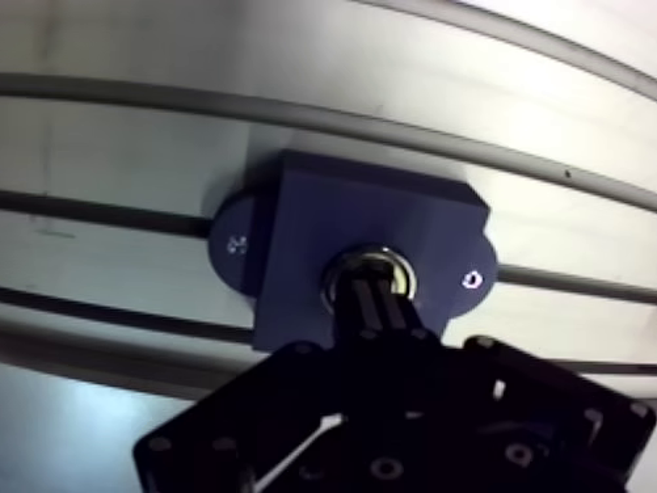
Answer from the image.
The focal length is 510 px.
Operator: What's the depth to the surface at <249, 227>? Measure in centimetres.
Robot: 18.3 cm
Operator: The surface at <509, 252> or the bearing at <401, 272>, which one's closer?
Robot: The bearing at <401, 272>
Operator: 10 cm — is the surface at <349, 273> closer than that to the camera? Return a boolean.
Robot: False
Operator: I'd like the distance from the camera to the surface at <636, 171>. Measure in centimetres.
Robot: 19.8 cm
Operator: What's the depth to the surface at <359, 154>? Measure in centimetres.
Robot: 18.5 cm
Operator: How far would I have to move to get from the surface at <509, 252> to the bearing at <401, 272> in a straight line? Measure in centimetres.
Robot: 6.3 cm
